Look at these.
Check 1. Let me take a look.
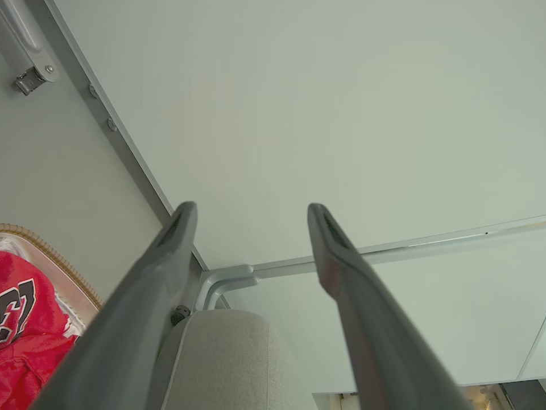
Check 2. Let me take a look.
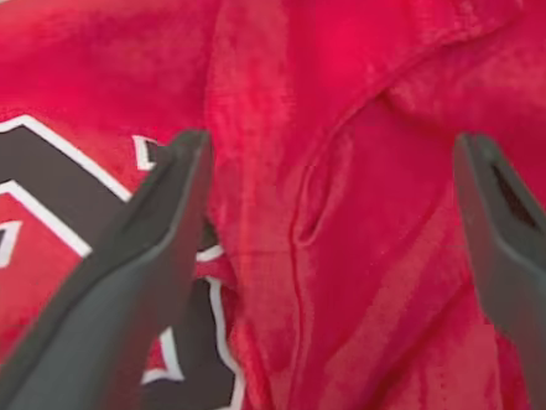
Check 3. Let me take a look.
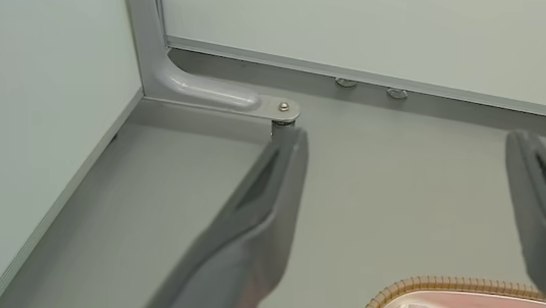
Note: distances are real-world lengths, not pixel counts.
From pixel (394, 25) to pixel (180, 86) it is 31.1cm.
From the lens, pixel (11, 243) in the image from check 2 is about 13.8cm away.
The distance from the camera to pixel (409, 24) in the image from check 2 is 15.0cm.
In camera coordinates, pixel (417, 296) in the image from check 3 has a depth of 43.8cm.
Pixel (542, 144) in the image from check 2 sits 14.2cm from the camera.
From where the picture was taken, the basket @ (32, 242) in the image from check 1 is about 33.2cm away.
